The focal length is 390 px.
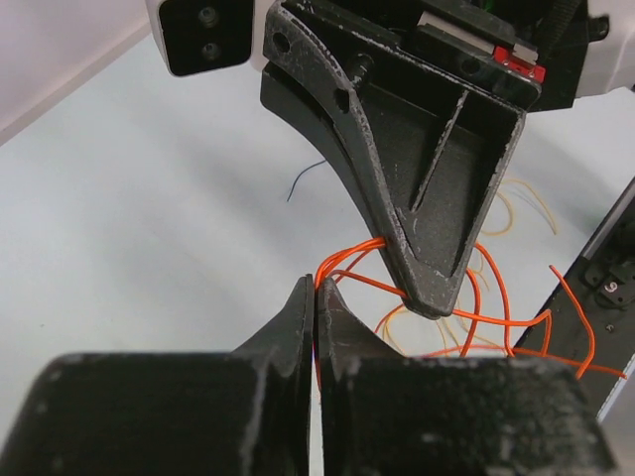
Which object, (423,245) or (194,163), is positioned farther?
(194,163)

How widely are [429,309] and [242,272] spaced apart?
0.404 m

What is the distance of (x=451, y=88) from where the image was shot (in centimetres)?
14.4

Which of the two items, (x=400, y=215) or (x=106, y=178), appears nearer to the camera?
(x=400, y=215)

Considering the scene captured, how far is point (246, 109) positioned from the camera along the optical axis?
57.5cm

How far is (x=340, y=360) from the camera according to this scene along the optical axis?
75 mm

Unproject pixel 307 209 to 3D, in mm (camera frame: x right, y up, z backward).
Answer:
(-19, 43, -536)

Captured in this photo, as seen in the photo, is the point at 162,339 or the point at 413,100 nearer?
the point at 413,100

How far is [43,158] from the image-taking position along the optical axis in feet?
1.760

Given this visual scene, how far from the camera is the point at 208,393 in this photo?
0.033 meters

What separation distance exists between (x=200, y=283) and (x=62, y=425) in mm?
489

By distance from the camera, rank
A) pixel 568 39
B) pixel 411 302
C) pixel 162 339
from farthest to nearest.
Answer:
pixel 162 339 > pixel 568 39 > pixel 411 302

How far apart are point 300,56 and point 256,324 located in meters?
0.392

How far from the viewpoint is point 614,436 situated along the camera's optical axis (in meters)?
0.474

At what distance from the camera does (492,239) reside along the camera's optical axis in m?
0.538

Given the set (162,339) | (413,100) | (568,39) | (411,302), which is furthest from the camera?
(162,339)

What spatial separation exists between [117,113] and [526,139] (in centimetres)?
61.1

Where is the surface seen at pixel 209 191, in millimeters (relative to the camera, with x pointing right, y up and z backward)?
(-154, 68, -535)

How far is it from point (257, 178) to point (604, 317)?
50.5cm

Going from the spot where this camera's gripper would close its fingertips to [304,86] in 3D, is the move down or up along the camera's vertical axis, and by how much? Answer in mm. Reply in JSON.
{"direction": "up", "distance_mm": 80}

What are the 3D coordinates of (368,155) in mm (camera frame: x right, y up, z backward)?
(17, 30, -136)

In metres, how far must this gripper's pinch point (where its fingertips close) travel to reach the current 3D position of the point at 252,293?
0.364

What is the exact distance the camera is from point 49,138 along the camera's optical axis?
545 mm

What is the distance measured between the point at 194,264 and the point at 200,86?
275 millimetres

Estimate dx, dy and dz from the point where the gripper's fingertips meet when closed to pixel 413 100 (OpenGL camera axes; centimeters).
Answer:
(3.9, 7.3, -0.4)

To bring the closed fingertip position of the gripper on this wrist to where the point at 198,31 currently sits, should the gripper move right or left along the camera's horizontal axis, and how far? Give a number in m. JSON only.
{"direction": "left", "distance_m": 0.053}

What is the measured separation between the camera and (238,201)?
533 mm
